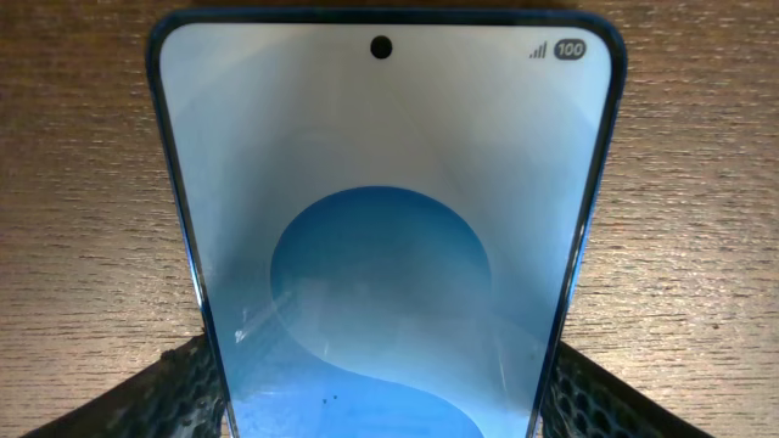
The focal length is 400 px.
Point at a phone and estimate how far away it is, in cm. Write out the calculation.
Location: (381, 157)
Opposite edges: (181, 223), (588, 223)
Size in the image = 588 − 181 = 407 px
Physical size ≈ 7.7 cm
Depth = focal length × physical size ÷ size in the image = 400 × 7.7 ÷ 407 = 7.6 cm
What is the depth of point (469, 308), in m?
0.081
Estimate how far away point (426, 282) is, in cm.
7.9
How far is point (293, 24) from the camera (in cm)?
6.0
